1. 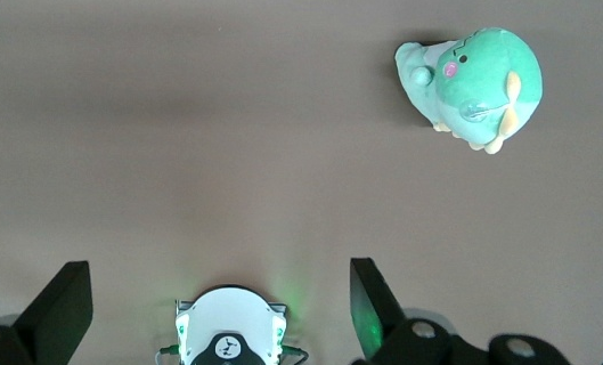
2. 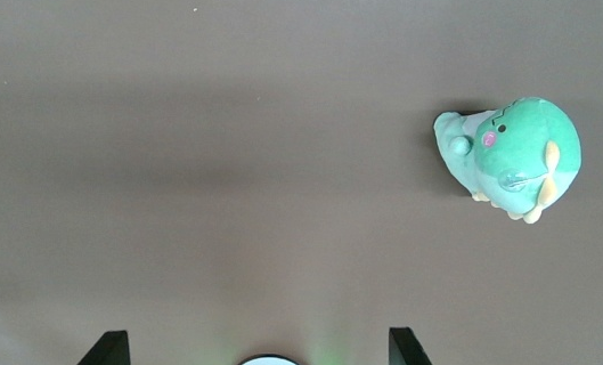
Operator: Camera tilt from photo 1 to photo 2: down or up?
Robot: up
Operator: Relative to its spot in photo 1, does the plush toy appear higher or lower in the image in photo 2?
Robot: lower
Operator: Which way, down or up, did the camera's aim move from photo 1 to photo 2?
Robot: up
